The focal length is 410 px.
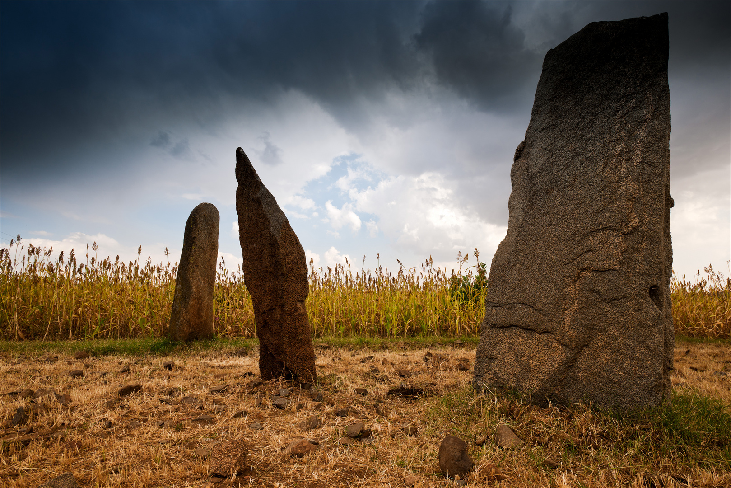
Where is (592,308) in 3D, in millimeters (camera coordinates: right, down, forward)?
(1574, 447, 2832)

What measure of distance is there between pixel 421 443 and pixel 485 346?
39.5 inches

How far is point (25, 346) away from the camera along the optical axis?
6.30 meters

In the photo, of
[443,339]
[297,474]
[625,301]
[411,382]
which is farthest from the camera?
[443,339]

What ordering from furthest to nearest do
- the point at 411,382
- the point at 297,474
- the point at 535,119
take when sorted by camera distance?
the point at 411,382, the point at 535,119, the point at 297,474

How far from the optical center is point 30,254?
27.2ft

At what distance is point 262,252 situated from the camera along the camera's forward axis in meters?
3.57

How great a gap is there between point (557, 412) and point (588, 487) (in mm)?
705

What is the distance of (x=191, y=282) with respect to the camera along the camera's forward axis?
20.3 ft

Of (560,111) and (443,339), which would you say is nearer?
(560,111)

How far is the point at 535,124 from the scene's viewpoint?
11.0 feet

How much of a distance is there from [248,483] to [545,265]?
8.00 feet

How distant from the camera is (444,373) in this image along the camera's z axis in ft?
15.2

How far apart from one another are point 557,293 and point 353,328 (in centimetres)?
556

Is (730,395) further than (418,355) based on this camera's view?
No

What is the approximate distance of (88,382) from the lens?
14.0 feet

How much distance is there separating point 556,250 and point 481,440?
56.7 inches

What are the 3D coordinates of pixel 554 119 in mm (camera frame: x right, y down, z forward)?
(1492, -980, 3223)

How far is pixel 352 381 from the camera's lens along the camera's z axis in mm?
4160

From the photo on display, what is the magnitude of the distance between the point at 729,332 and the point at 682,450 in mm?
8521

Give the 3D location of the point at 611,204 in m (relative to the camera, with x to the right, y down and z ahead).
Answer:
(1.72, -0.27, 2.86)

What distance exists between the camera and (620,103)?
2.96 metres
